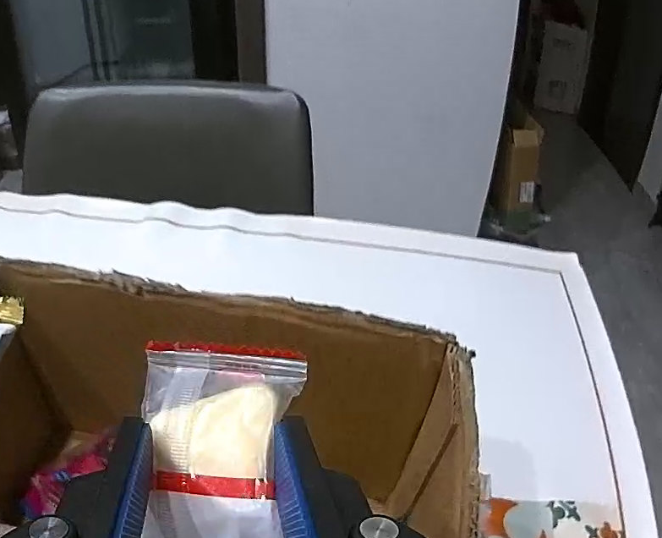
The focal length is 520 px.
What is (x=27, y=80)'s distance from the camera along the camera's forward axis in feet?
4.485

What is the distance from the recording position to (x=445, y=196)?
139.6 cm

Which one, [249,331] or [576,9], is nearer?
[249,331]

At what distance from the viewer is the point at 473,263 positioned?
51.5 cm

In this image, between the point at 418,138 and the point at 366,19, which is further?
the point at 418,138

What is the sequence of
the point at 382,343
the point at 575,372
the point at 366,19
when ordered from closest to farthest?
the point at 382,343 → the point at 575,372 → the point at 366,19

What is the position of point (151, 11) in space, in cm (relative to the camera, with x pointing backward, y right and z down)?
(-123.2, -45.0, -70.9)

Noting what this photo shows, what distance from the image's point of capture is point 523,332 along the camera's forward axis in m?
0.441

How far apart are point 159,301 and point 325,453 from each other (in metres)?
0.124

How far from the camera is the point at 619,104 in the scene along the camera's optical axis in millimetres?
2556

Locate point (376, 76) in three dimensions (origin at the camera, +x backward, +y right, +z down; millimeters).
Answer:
(-1211, 126, -463)

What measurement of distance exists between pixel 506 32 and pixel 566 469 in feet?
3.514

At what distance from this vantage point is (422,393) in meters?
0.228

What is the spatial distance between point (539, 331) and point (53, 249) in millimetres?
481

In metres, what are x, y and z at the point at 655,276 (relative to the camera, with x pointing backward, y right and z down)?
(-1.830, 1.343, 0.013)

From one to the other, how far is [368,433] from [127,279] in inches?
5.48

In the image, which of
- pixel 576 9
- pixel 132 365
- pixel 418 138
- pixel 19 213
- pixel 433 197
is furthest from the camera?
pixel 576 9

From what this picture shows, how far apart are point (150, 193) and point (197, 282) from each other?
0.188 metres

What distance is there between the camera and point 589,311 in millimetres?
471

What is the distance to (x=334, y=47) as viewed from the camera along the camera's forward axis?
1176mm

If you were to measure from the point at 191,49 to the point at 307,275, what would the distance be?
1072mm

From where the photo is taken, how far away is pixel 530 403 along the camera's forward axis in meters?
0.380

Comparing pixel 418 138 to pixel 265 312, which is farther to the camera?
pixel 418 138
